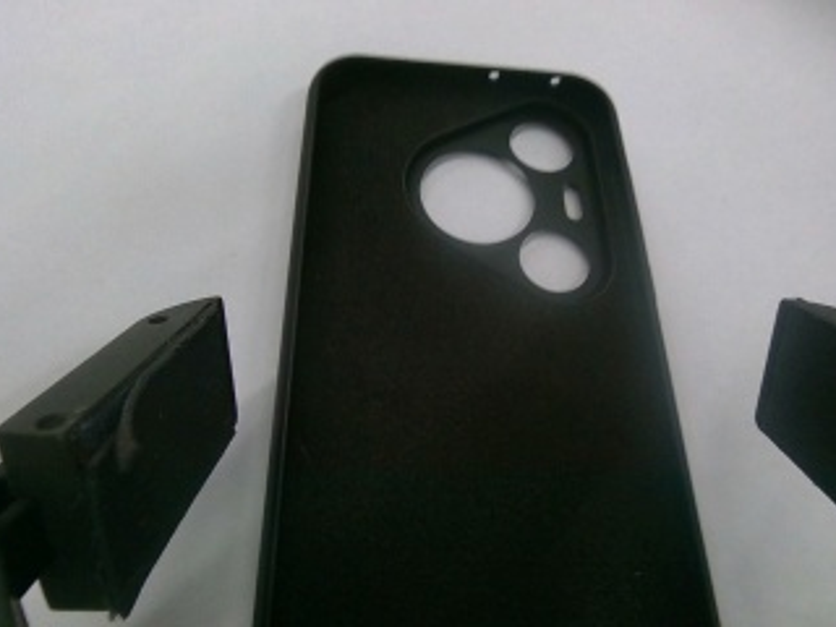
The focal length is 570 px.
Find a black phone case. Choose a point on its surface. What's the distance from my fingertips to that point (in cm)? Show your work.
Where the fingertips would meet: pixel (487, 323), depth: about 11.2 cm
Black phone case: pixel (479, 500), depth: about 10.8 cm
Forward = object depth - fingertip depth = 10.8 - 11.2 = -0.4 cm
Right of the fingertips: about -0.2 cm
Down from the fingertips: about 3.4 cm
Total distance = sqrt(forward^2 + right^2 + down^2) = sqrt((-0.4)^2 + (-0.2)^2 + 3.4^2) = 3.4 cm
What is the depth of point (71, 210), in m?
0.127
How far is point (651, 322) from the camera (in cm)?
12.9
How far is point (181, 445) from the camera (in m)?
0.075
